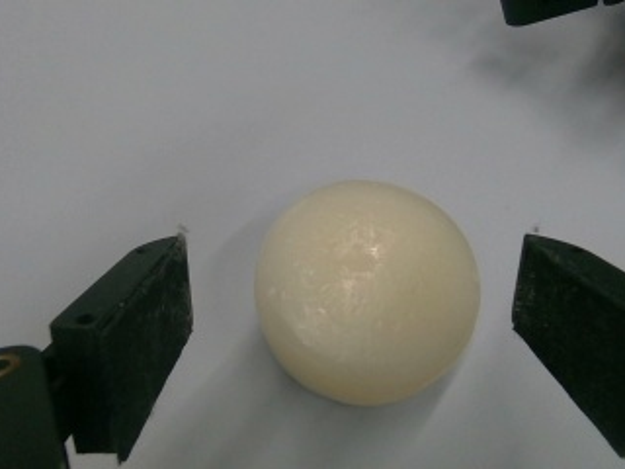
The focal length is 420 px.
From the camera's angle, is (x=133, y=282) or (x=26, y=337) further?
(x=26, y=337)

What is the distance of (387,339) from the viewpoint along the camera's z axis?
0.108 metres

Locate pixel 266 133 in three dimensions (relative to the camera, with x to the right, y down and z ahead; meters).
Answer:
(-0.020, -0.044, 0.186)

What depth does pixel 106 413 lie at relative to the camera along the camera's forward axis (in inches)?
2.58

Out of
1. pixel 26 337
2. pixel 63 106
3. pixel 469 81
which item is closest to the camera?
pixel 26 337

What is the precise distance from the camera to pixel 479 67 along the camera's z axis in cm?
21.8

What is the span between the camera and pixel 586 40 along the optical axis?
234 mm

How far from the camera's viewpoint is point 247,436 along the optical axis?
0.410 ft

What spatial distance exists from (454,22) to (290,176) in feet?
0.471

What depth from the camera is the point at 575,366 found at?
0.081m

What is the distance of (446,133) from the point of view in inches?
7.58

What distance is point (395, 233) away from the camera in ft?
0.394

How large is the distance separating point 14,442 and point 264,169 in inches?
5.50

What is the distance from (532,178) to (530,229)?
0.087ft

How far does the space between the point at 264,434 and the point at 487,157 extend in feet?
0.473

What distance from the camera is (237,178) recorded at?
17.3 centimetres

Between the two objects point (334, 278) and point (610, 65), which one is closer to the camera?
point (334, 278)

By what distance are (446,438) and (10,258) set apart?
0.160 m

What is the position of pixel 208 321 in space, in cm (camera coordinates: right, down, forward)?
(-3.5, 2.9, 14.2)

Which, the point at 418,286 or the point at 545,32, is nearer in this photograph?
the point at 418,286

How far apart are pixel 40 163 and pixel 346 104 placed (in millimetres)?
135

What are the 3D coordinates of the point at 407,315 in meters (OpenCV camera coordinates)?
(0.025, 0.021, 0.110)

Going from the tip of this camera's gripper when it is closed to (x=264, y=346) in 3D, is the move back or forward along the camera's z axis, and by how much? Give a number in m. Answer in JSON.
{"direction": "forward", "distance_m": 0.026}

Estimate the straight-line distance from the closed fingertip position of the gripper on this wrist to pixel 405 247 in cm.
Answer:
1.8

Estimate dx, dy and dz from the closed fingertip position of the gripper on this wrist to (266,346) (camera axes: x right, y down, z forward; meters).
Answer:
(-0.024, 0.031, 0.026)

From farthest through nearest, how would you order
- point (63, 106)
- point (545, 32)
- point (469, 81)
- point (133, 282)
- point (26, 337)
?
point (545, 32)
point (469, 81)
point (63, 106)
point (26, 337)
point (133, 282)

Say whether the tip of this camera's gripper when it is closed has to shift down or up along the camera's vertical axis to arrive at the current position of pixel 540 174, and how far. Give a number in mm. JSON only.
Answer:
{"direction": "up", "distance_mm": 32}
